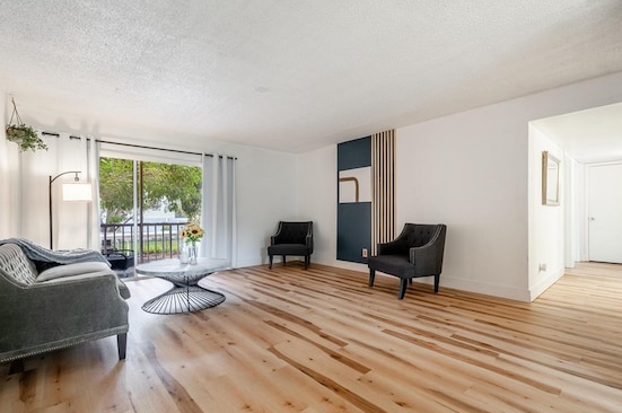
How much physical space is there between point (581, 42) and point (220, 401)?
3.55 metres

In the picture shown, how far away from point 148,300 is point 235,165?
2.88 metres

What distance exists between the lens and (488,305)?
3158 millimetres

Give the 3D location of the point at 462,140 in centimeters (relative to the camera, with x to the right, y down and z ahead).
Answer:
(198, -86, 387)

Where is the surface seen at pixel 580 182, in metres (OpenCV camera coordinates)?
(5.55, -0.49, 5.99)

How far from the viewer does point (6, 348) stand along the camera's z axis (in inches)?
66.0

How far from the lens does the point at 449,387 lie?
1.66 meters

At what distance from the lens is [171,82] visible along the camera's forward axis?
3.03 m

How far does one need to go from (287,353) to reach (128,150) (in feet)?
13.1

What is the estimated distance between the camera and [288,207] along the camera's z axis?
6.38 m

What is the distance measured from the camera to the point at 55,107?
377 cm

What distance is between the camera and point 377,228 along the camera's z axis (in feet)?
15.9

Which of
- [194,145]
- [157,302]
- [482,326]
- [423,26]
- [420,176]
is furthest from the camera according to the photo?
[194,145]

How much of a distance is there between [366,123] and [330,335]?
3.09m

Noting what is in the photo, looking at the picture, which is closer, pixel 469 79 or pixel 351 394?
pixel 351 394

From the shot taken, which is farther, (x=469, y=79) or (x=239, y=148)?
(x=239, y=148)

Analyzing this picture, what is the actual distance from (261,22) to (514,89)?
2.73 meters

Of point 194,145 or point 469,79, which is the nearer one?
point 469,79

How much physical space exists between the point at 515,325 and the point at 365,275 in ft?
7.77

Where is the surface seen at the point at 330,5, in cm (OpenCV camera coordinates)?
(12, -126, 191)

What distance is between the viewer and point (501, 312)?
2939 millimetres

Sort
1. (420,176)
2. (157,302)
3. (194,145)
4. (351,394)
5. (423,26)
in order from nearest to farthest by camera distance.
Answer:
(351,394)
(423,26)
(157,302)
(420,176)
(194,145)

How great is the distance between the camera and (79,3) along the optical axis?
1924 millimetres
